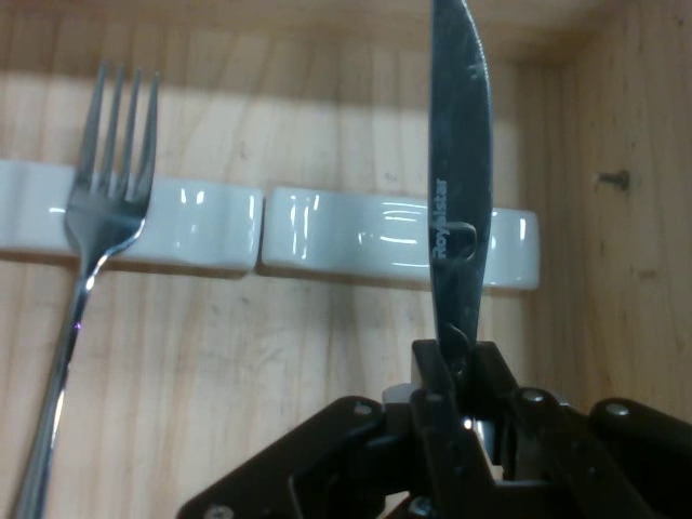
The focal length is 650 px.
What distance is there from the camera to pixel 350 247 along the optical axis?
26.2cm

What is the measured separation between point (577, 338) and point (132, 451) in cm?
18.2

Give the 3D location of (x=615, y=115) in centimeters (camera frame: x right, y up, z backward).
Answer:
(10.6, 5.7, -25.9)

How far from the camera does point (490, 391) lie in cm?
15.3

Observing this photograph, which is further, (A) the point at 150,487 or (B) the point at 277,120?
(B) the point at 277,120

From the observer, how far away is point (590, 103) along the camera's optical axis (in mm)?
277

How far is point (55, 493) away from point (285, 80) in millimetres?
184

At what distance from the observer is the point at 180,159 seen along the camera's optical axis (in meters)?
0.268

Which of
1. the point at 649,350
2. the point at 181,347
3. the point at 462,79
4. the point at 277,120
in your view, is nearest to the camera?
the point at 462,79

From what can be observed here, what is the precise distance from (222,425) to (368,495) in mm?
129

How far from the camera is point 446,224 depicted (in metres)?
0.171

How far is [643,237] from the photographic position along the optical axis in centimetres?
23.8

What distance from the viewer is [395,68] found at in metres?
0.293

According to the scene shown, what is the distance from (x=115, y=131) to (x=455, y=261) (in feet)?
0.507

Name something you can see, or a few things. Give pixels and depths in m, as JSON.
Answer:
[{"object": "fork", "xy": [104, 207], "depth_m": 0.245}, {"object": "knife", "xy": [460, 184], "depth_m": 0.169}]

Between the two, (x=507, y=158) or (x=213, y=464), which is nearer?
(x=213, y=464)

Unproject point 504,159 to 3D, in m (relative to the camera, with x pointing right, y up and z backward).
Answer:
(0.070, 0.044, -0.293)

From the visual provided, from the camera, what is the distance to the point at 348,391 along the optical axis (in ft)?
0.853
